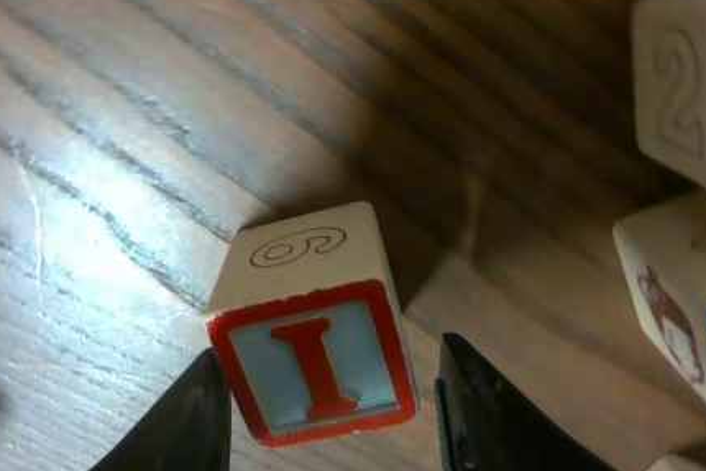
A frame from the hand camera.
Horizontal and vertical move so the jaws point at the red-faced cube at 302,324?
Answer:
left: 2 mm, up: 17 mm
